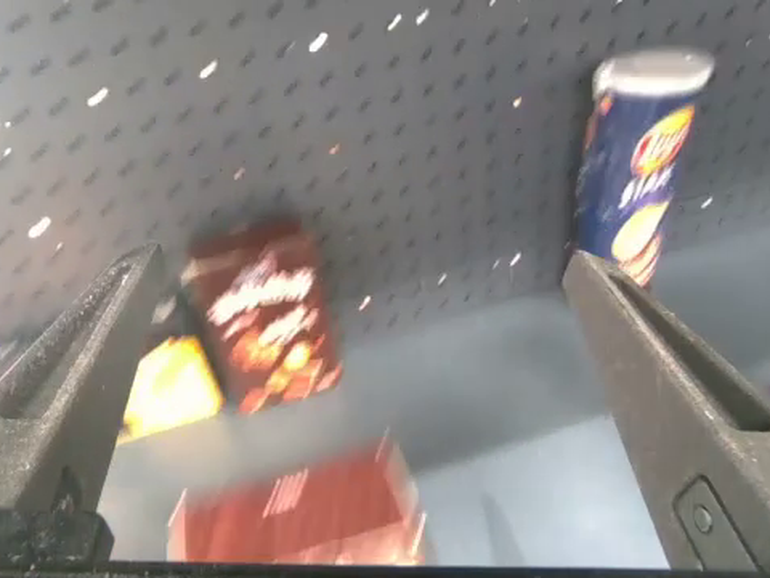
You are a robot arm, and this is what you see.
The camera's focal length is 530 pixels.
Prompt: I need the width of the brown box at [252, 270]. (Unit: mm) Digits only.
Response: 87

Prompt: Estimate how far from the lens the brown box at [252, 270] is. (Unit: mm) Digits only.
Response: 360

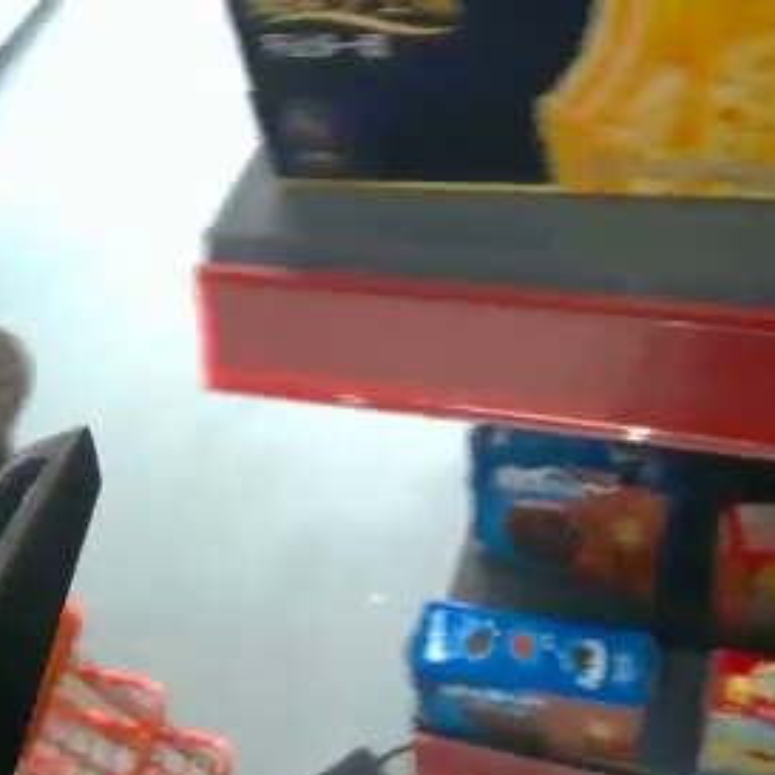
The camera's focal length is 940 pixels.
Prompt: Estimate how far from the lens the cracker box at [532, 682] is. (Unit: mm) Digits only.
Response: 527

